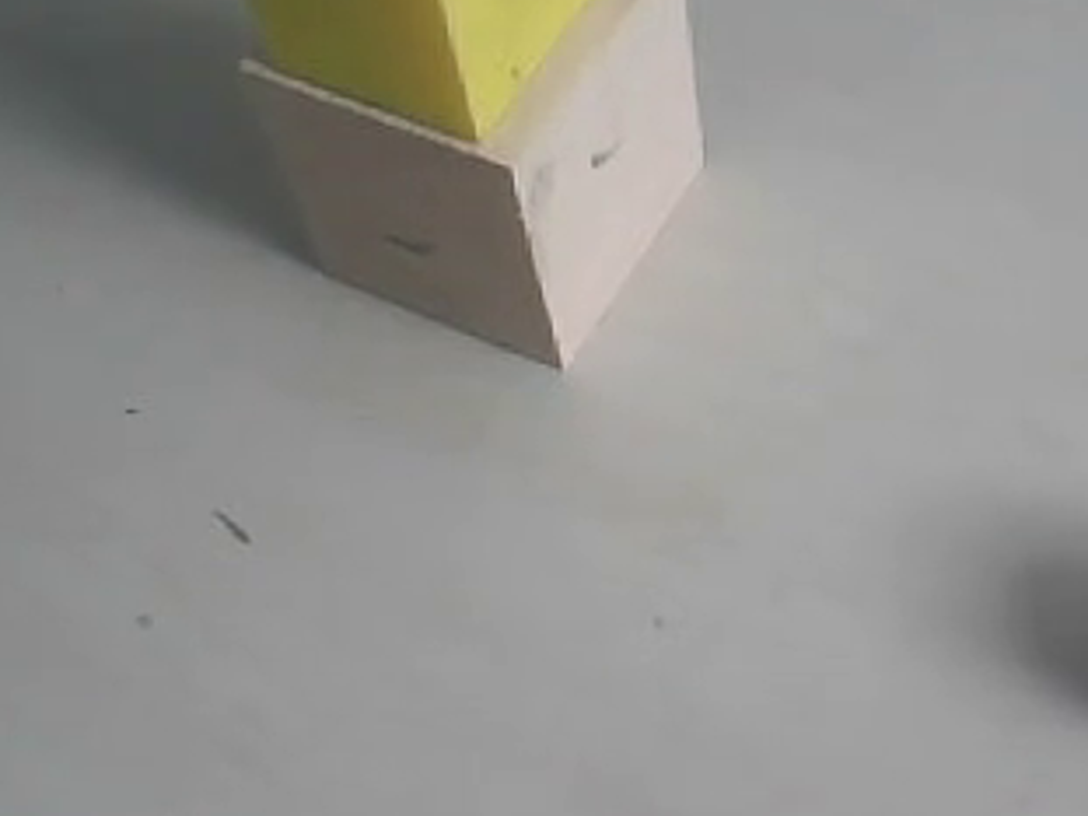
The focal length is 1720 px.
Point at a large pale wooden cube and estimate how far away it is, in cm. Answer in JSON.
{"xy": [512, 236], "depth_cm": 41.8}
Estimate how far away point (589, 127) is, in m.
0.418
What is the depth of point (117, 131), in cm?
52.9
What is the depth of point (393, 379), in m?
0.467
